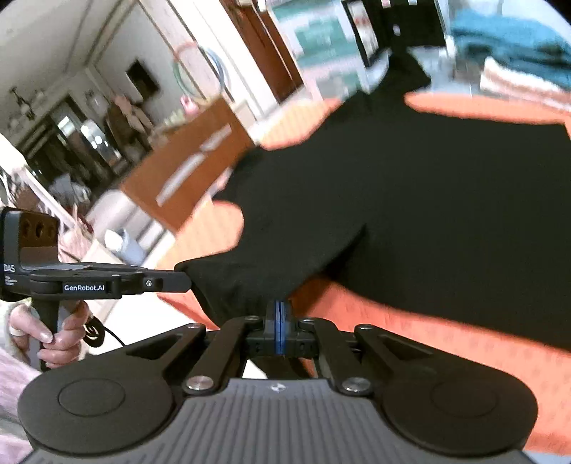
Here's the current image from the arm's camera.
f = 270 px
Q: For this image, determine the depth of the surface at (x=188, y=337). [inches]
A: 3.0
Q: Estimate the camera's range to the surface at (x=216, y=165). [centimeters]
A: 79.2
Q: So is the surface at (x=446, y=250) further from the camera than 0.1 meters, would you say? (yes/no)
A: yes
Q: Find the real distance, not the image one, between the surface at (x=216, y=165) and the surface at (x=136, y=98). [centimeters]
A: 418.2
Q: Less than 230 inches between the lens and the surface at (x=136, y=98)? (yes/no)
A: yes
